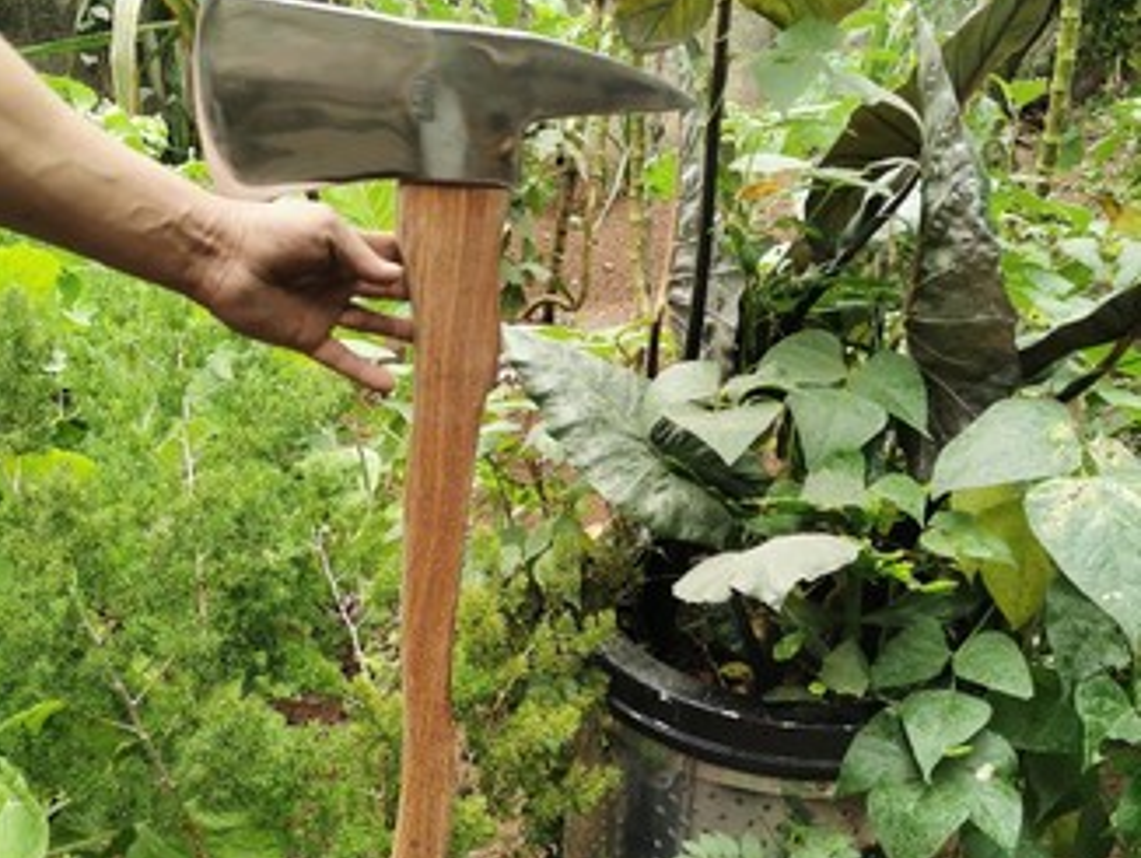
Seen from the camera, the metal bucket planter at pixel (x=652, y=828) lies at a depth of 1.77 meters.
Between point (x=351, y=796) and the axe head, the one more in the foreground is the axe head.
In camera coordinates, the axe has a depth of 1.29 meters.
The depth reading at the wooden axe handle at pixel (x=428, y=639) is 1.38 meters.
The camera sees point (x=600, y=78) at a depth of 1.29 meters.
